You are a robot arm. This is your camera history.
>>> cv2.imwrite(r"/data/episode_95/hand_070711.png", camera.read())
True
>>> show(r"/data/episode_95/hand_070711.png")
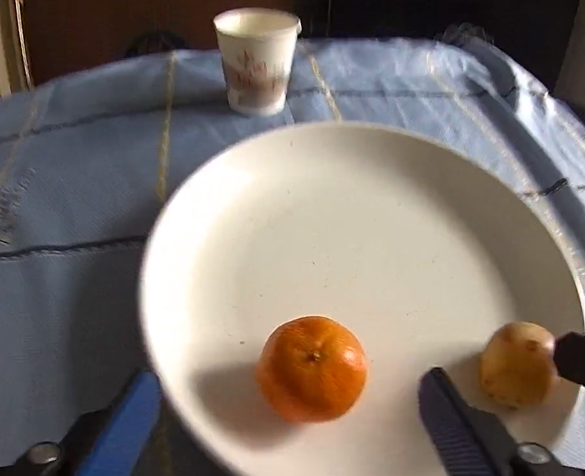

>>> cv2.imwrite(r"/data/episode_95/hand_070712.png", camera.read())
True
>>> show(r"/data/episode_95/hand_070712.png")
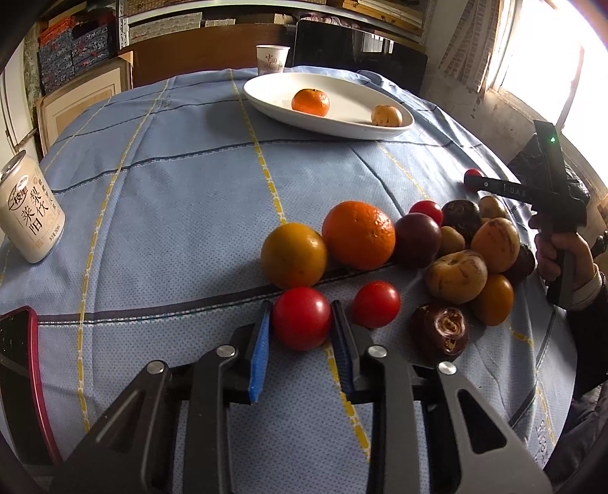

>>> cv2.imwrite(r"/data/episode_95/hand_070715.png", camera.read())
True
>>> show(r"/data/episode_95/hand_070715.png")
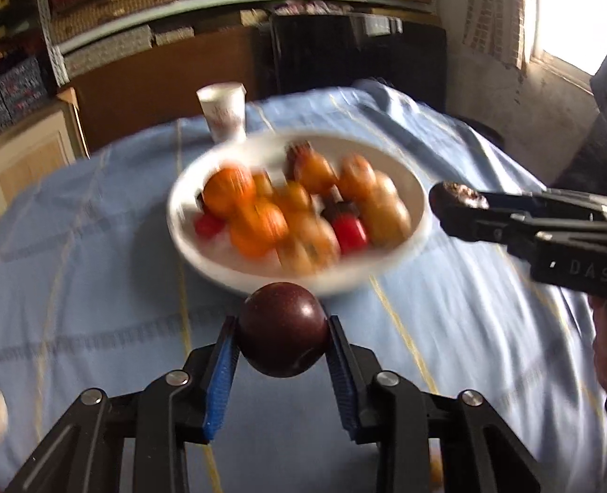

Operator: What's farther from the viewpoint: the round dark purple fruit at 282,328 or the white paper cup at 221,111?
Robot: white paper cup
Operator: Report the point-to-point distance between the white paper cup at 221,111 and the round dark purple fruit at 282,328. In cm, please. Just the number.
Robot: 38
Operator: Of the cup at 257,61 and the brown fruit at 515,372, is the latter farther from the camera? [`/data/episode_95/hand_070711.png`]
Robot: no
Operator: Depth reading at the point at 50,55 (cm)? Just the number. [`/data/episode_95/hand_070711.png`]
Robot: 90
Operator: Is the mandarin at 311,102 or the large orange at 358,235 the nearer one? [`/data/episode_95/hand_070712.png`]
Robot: large orange
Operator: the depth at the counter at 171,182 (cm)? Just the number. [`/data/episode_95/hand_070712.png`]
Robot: 18
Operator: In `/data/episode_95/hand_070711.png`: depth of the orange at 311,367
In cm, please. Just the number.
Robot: 15
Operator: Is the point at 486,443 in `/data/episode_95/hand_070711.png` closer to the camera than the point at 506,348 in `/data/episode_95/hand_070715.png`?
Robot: yes
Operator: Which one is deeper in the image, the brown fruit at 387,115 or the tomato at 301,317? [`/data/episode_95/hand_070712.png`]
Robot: brown fruit
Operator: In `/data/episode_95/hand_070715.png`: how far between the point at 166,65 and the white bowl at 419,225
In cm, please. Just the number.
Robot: 118
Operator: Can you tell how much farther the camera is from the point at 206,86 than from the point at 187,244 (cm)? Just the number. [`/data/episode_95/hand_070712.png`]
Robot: 22
